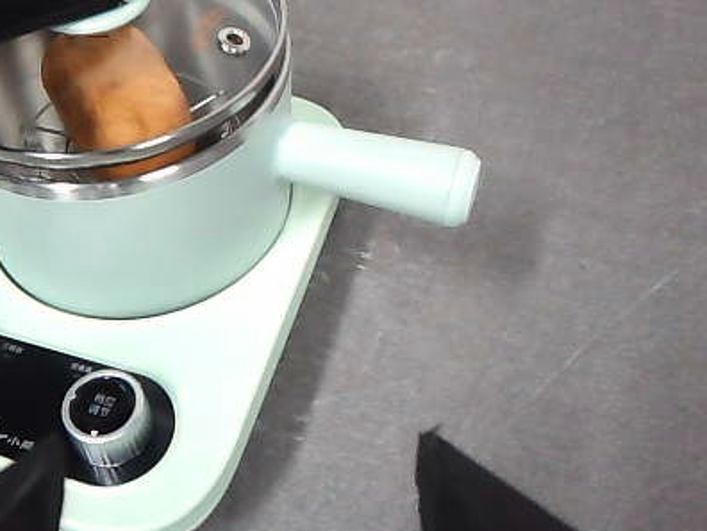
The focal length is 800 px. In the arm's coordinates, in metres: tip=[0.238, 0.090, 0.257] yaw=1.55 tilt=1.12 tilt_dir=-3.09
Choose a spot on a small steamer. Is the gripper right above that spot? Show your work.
Small steamer: at (134, 226)
Spot straight below the gripper: below the picture
Gap right in the picture ≈ -0.056 m
Gap up in the picture ≈ 0.164 m
Picture right, in the arm's axes = (cos(yaw), sin(yaw)) = (cos(1.55), sin(1.55)) = (0.021, 1.000)
Picture up, in the arm's axes = (-sin(yaw), cos(yaw)) = (-1.000, 0.021)
Move = gap right * picture right + gap up * picture up = -0.056 * (0.021, 1.000) + 0.164 * (-1.000, 0.021) = (-0.165, -0.053) m
Goal = tip + move = (0.238, 0.090) + (-0.165, -0.053) = (0.073, 0.037) m
Distance to move = sqrt((-0.165)^2 + (-0.053)^2) = 0.173 m
Lined up (within 0.02 m)? 0.173 >= 0.02, so no
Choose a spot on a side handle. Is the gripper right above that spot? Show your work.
Side handle: at (382, 172)
Spot straight below the gripper: below the picture
Gap right in the picture ≈ 0.042 m
Gap up in the picture ≈ 0.187 m
Picture right, in the arm's axes = (cos(yaw), sin(yaw)) = (cos(1.55), sin(1.55)) = (0.021, 1.000)
Picture up, in the arm's axes = (-sin(yaw), cos(yaw)) = (-1.000, 0.021)
Move = gap right * picture right + gap up * picture up = 0.042 * (0.021, 1.000) + 0.187 * (-1.000, 0.021) = (-0.186, 0.046) m
Goal = tip + move = (0.238, 0.090) + (-0.186, 0.046) = (0.052, 0.136) m
Distance to move = sqrt((-0.186)^2 + 0.046^2) = 0.192 m
Lined up (within 0.02 m)? 0.192 >= 0.02, so no
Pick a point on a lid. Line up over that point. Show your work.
Lid: at (188, 4)
Spot straight below the gripper: below the picture
Gap right in the picture ≈ -0.036 m
Gap up in the picture ≈ 0.274 m
Picture right, in the arm's axes = (cos(yaw), sin(yaw)) = (cos(1.55), sin(1.55)) = (0.021, 1.000)
Picture up, in the arm's axes = (-sin(yaw), cos(yaw)) = (-1.000, 0.021)
Move = gap right * picture right + gap up * picture up = -0.036 * (0.021, 1.000) + 0.274 * (-1.000, 0.021) = (-0.275, -0.030) m
Goal = tip + move = (0.238, 0.090) + (-0.275, -0.030) = (-0.037, 0.060) m
Distance to move = sqrt((-0.275)^2 + (-0.030)^2) = 0.277 m
Lined up to begin with (within 0.02 m)? 0.277 >= 0.02, so no
